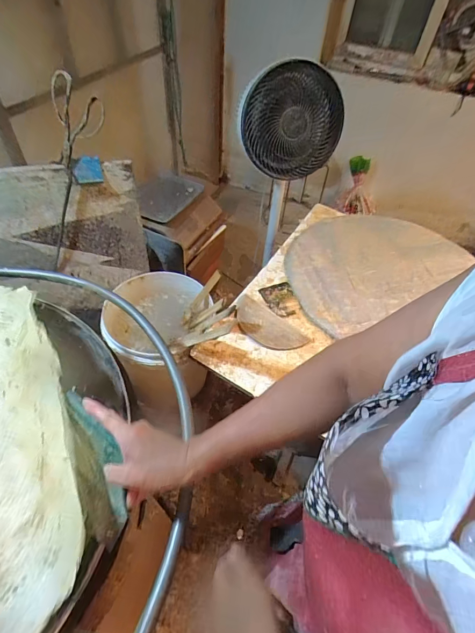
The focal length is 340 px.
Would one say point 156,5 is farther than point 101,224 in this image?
Yes

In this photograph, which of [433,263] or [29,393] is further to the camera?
[433,263]

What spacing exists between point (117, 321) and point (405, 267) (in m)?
0.86

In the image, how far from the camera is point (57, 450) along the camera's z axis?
1.455 ft

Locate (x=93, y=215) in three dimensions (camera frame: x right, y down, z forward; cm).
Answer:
(-37.6, -26.4, 89.9)

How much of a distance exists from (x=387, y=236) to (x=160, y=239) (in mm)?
794

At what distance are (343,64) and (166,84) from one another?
2.951 feet

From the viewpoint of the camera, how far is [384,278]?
1003mm

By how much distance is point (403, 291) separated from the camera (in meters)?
0.98

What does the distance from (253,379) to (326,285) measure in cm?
37.6

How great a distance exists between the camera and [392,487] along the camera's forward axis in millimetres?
229

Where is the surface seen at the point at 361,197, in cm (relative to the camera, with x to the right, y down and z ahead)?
(73.8, -70.6, 204.5)

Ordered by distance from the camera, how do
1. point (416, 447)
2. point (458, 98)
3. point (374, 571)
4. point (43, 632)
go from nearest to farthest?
point (374, 571), point (416, 447), point (43, 632), point (458, 98)

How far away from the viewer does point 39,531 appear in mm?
423

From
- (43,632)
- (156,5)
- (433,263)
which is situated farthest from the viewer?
(156,5)

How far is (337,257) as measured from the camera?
3.448 feet

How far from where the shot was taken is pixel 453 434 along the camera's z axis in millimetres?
216

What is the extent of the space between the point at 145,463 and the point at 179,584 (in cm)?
95.3

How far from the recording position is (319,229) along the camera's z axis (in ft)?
3.78

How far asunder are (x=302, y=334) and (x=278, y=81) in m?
0.64

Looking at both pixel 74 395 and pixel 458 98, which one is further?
pixel 458 98

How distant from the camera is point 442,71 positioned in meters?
1.70

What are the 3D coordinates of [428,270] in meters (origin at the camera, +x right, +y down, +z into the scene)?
(0.581, -0.140, 1.048)
